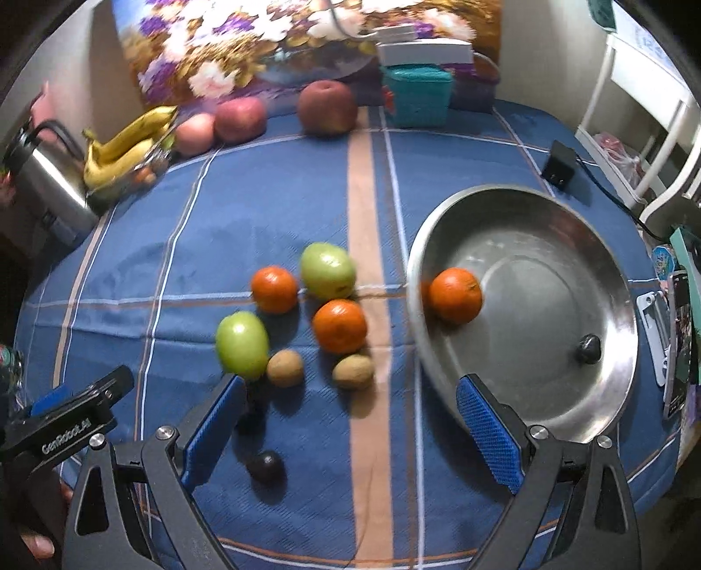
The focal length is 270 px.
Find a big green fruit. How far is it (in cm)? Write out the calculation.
Location: (327, 270)
Endpoints: (300, 273), (355, 268)
Span in pixels = √((355 - 300)² + (273 - 268)²) = 55 px
Physical span ≈ 3.9 cm
Depth = focal length × physical span / span in pixels = 270 × 3.9 / 55 = 19.1 cm
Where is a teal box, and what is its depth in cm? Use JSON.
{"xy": [417, 91], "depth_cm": 24.1}
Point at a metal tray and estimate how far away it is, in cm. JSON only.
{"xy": [553, 286], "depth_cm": 19.4}
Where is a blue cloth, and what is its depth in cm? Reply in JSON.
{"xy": [169, 262], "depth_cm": 23.9}
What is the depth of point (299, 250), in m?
0.223
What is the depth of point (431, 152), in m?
0.265
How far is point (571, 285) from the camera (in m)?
0.192
